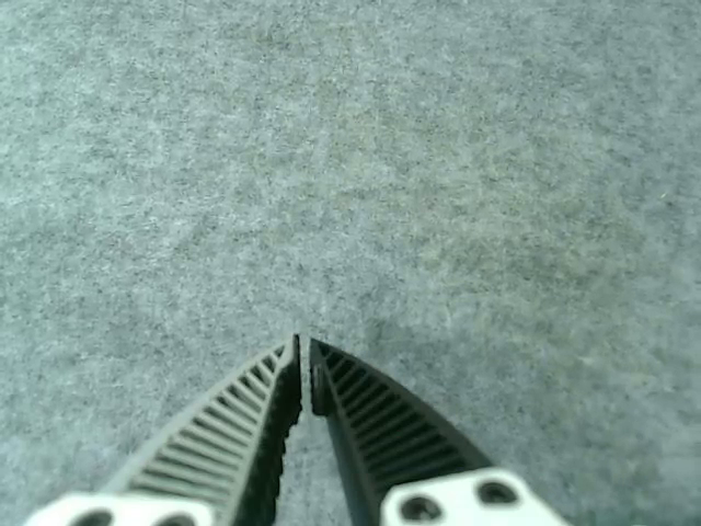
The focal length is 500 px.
The camera depth at the point at (473, 114) is 0.204 meters.
Seen from the camera, the point at (88, 66) lies at a depth of 0.209 meters.
Along the camera's viewing axis, the point at (415, 422) is 0.094 meters out.
The camera is separated from the point at (586, 499) by 0.173 meters.
